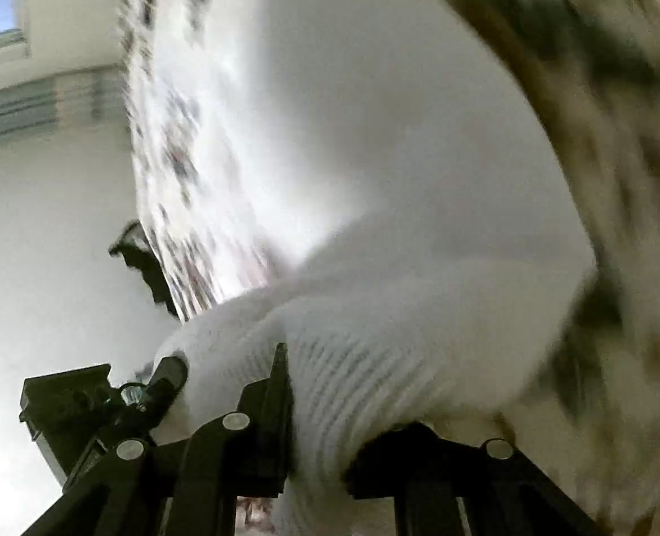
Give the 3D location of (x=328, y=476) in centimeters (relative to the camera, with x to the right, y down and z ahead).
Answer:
(0.0, 5.3, 7.7)

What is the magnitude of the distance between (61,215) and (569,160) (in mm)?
2218

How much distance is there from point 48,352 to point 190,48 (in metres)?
1.815

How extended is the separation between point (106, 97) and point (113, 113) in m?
0.169

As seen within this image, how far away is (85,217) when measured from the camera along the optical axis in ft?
5.381

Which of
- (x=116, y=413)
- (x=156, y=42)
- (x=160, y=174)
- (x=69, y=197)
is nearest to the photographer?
(x=116, y=413)

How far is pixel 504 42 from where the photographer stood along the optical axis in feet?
0.444

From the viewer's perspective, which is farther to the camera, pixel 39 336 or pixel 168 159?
pixel 39 336

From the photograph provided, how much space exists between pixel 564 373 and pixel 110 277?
2.044 meters

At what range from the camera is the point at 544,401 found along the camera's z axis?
155mm

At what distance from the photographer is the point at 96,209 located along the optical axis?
1.682 meters

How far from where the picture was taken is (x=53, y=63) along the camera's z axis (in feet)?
3.874

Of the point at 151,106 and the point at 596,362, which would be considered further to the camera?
the point at 151,106

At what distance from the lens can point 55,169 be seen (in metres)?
1.563

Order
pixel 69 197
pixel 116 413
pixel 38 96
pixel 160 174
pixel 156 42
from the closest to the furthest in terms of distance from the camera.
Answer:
pixel 116 413, pixel 156 42, pixel 160 174, pixel 38 96, pixel 69 197

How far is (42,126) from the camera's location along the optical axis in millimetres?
1413

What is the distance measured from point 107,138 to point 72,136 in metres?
0.251

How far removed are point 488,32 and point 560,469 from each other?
25.2cm

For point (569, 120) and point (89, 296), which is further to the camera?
point (89, 296)

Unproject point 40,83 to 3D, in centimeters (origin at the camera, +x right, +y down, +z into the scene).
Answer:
(-160.4, -105.6, 121.3)

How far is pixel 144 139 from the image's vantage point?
723mm

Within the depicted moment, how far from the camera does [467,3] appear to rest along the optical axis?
0.458 feet

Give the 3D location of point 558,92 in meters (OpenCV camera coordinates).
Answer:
(0.113, -0.084, 0.125)
